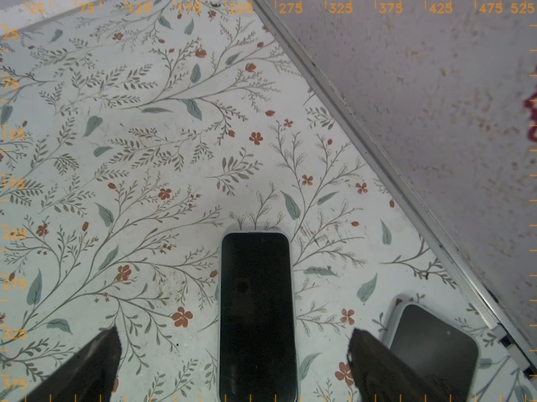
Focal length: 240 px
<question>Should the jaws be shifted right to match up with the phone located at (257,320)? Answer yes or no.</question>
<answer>Yes.</answer>
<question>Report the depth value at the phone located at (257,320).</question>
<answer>It's about 23.1cm away.</answer>
